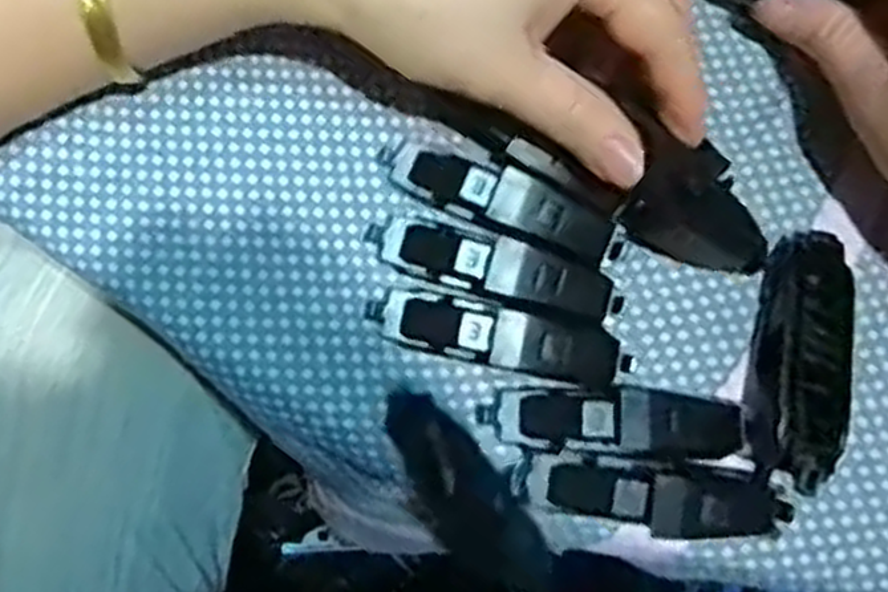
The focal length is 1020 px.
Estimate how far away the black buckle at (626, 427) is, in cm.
30.2
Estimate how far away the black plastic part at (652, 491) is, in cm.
29.5
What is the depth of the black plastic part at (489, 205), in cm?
32.3
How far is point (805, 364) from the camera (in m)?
0.30
